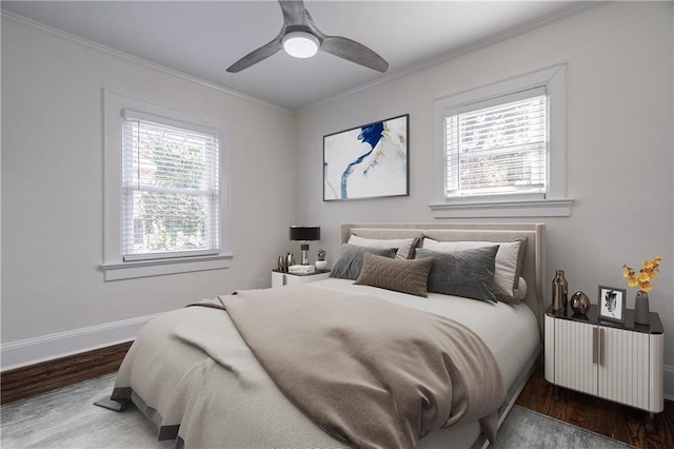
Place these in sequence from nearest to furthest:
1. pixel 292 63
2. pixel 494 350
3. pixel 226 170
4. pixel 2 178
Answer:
1. pixel 494 350
2. pixel 2 178
3. pixel 292 63
4. pixel 226 170

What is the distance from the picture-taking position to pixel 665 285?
214cm

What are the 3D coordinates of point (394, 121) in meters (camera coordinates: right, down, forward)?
(0.63, -1.13, 3.54)

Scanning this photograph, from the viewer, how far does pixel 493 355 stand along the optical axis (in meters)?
1.66

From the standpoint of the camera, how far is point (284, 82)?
12.3 feet

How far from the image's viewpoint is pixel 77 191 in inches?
114

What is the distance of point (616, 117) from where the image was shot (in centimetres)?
230

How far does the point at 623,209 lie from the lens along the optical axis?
2.28 meters

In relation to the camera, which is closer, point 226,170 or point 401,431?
point 401,431

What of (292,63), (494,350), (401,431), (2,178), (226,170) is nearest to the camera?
(401,431)

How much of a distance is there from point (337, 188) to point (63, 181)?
9.03 ft

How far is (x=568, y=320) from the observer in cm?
203

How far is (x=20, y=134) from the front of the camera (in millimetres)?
2602

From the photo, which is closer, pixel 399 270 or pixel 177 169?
pixel 399 270

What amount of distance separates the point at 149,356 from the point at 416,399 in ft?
4.57

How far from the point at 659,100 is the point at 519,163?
90 centimetres

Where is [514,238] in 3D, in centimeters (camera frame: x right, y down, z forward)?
(143, 11, 260)

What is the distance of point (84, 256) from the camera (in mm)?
2930

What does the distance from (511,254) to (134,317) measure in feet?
11.6

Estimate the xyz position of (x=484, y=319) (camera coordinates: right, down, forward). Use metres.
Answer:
(0.87, 0.56, 1.90)

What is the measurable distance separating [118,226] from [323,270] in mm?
2201

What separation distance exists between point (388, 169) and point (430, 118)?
2.24ft

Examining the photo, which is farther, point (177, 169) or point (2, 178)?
point (177, 169)
